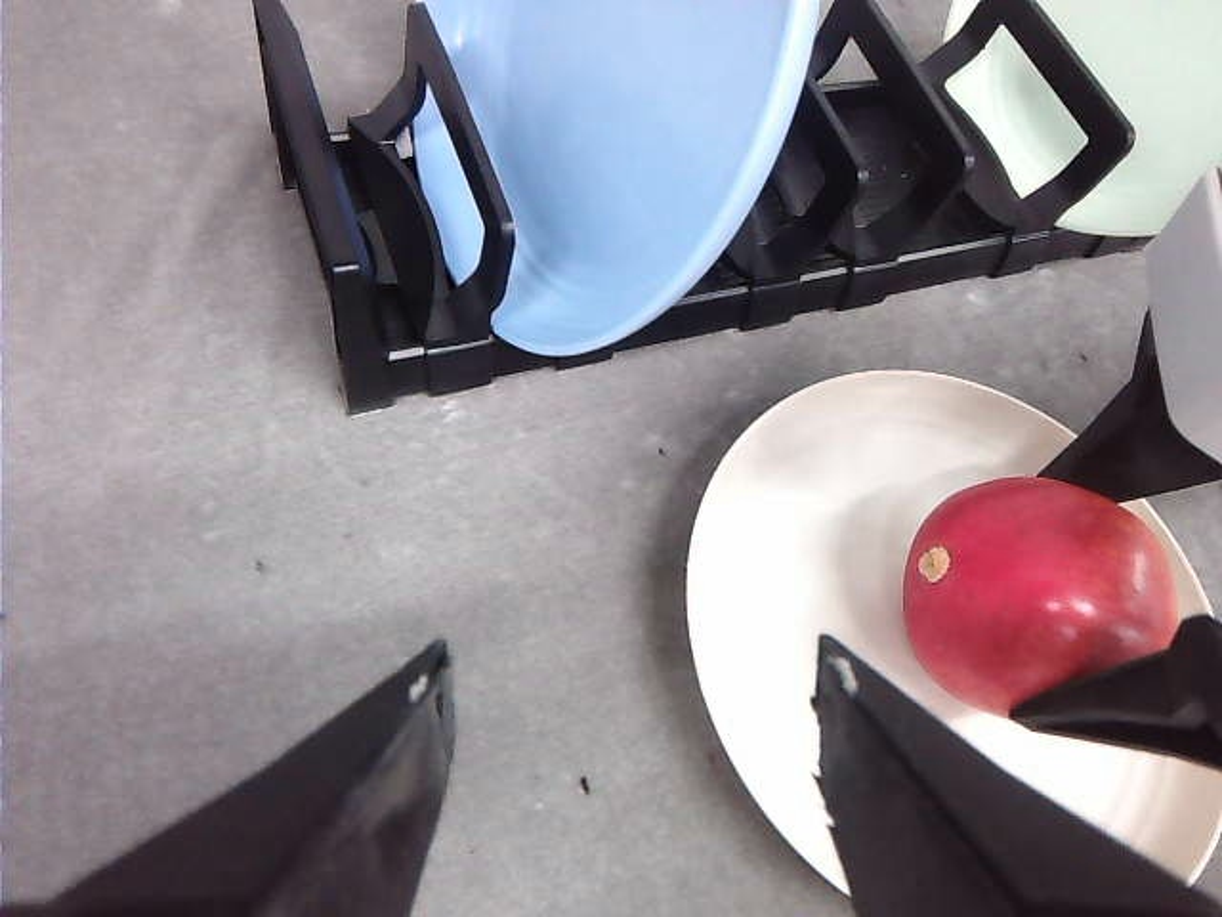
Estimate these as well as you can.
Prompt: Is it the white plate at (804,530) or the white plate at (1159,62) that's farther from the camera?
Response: The white plate at (1159,62)

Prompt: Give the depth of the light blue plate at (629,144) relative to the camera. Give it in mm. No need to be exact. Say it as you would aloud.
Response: Two hundred eighty-nine millimetres

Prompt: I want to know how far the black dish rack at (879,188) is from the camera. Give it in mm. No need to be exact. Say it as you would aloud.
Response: Four hundred nineteen millimetres

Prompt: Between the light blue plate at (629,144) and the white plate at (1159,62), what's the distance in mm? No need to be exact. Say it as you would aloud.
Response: Two hundred eighty-two millimetres

